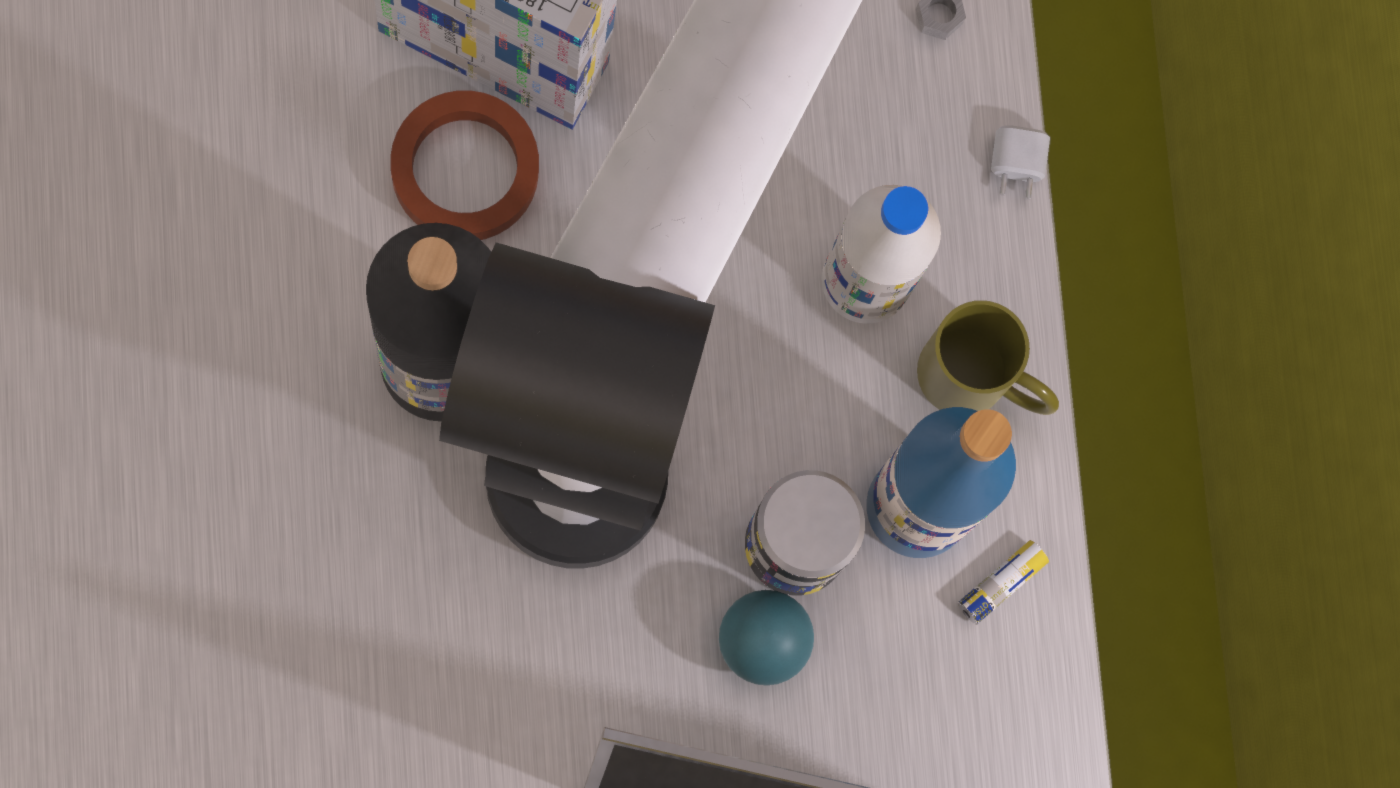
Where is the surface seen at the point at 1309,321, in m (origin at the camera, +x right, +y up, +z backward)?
(0.558, 0.066, -2.656)

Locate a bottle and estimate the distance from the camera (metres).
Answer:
[880, 253], 1.954 metres

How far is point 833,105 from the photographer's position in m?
2.143

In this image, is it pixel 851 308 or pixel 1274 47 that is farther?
pixel 1274 47

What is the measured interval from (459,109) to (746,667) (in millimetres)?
455

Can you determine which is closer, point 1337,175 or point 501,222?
point 501,222

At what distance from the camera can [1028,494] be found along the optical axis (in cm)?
209.8

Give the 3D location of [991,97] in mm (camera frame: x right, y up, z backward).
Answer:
(216, 220, -2153)

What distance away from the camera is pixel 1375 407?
2.480m

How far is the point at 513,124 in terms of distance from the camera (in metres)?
2.099

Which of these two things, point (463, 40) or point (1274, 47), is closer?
point (463, 40)

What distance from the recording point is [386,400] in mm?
2079

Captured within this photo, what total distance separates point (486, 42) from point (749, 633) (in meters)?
0.450

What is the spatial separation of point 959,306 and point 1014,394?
9.4 cm

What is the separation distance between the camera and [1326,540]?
264.7cm

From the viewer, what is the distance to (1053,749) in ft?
6.774

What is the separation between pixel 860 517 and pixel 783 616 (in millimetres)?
92

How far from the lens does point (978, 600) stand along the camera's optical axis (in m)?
2.060
